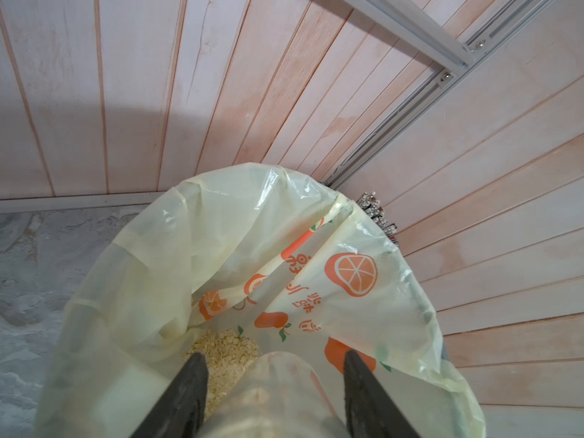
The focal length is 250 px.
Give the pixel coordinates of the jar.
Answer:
(274,395)

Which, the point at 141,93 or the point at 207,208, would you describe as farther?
the point at 141,93

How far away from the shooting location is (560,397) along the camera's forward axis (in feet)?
1.499

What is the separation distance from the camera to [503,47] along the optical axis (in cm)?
45.9

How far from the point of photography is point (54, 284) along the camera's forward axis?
0.297 metres

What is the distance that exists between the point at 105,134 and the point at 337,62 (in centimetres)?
35.0

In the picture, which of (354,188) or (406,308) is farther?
(354,188)

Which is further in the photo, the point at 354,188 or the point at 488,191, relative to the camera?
the point at 354,188

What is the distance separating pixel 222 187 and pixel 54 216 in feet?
1.109

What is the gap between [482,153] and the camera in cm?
49.9

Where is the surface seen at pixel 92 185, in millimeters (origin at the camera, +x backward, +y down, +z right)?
(-376, -50, -321)

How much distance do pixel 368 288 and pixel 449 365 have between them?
0.269ft

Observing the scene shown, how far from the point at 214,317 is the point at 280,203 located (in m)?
0.209

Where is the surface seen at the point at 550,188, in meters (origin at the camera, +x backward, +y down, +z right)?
(-0.441, -0.047, 0.433)

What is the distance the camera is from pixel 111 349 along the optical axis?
0.344ft

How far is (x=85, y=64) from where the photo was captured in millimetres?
247

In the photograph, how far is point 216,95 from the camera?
34.9 centimetres

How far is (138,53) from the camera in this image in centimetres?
26.2
